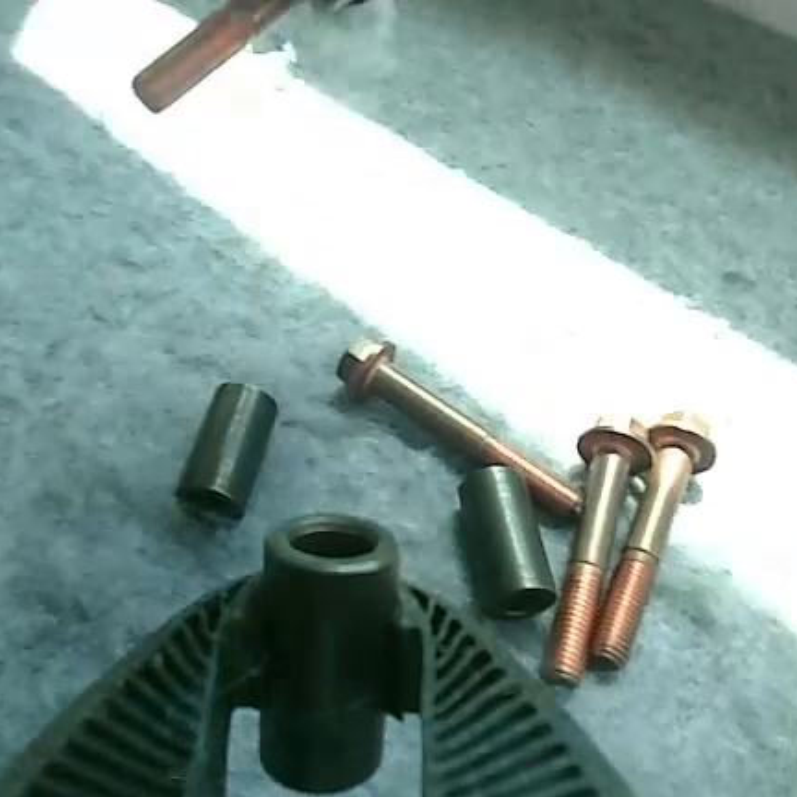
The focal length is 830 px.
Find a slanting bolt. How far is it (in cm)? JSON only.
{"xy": [613, 447], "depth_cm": 22.1}
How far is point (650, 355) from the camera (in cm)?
25.9
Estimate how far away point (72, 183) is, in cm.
28.2
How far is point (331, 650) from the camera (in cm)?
11.2
